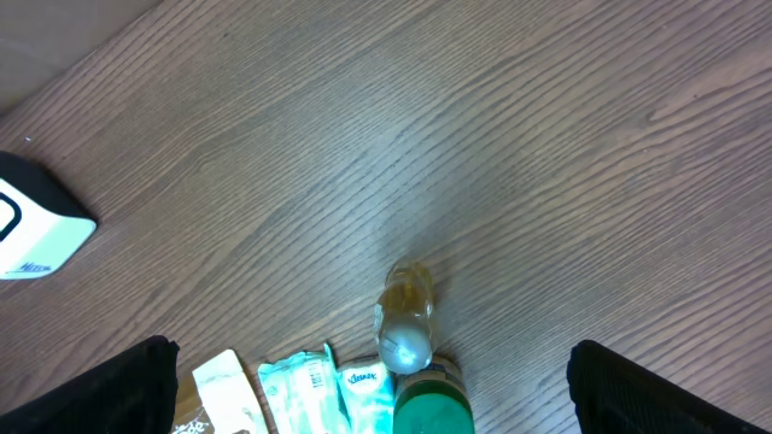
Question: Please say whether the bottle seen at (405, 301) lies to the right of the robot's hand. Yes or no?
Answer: Yes.

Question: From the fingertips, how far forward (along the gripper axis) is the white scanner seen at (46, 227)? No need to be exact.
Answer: 10 in.

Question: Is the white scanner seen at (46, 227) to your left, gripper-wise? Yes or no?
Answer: Yes.

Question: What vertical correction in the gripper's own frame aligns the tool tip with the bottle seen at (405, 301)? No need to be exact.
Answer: 3 in down.

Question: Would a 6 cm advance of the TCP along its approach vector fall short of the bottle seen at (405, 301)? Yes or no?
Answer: Yes.

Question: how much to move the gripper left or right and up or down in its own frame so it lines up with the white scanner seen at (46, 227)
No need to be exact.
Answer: 13 in to the left, then 4 in down.

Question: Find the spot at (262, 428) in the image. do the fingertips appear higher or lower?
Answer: Higher.

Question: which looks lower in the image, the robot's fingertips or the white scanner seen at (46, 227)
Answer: The robot's fingertips.

